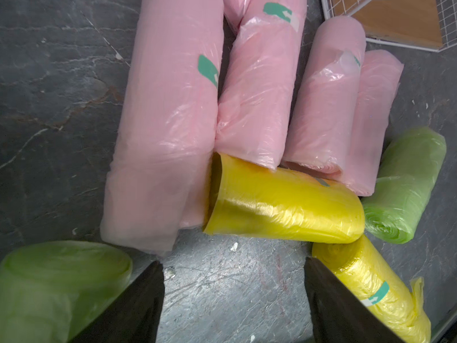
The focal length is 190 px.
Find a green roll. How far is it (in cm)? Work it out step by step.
Position in the image: (412, 160)
Endpoints: (379, 238), (426, 127)
Size in pixels = √((426 − 379)² + (238 − 127)²) = 121 px
Actual size ≈ 13.8 cm
Distance = focal length × actual size / size in pixels = 190 × 13.8 / 121 = 21.7 cm
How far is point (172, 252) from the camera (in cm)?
13.3
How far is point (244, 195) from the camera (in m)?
0.106
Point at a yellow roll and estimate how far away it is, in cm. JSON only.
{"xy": [280, 204], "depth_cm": 11.6}
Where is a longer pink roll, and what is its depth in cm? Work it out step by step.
Position in the image: (166, 131)
Endpoints: (121, 117), (214, 129)
Size in pixels = √((214 − 121)² + (129 − 117)²) = 94 px
Actual size ≈ 4.6 cm
Distance = focal length × actual size / size in pixels = 190 × 4.6 / 94 = 9.3 cm
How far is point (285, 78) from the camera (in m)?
0.125
